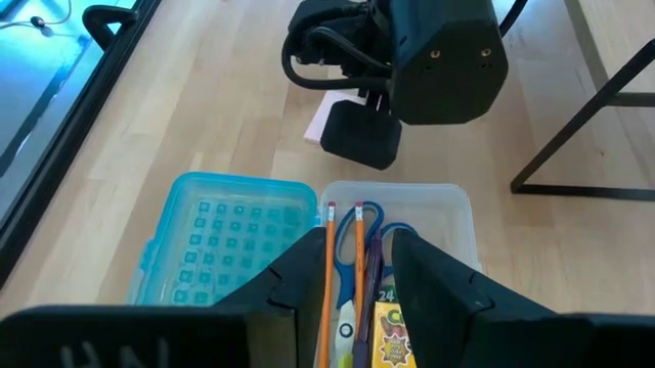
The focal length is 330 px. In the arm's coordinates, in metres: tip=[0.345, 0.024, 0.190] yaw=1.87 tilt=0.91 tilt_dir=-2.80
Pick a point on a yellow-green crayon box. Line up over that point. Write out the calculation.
Yellow-green crayon box: pixel (389, 332)
Where the gripper would land: (358, 331)
Gap right in the picture ≈ 0.023 m
Gap up in the picture ≈ -0.003 m
Picture right, in the arm's axes = (cos(yaw), sin(yaw)) = (cos(1.87), sin(1.87)) = (-0.295, 0.956)
Picture up, in the arm's axes = (-sin(yaw), cos(yaw)) = (-0.956, -0.295)
Move = gap right × picture right + gap up × picture up = 0.023 × (-0.295, 0.956) + (-0.003) × (-0.956, -0.295) = (-0.004, 0.023) m
New position = tip + move = (0.345, 0.024) + (-0.004, 0.023) = (0.341, 0.047) m
Distance to move = √((-0.004)² + 0.023²) = 0.023 m
Lined up to begin with (within 0.02 m)? 0.023 ≥ 0.02, so no
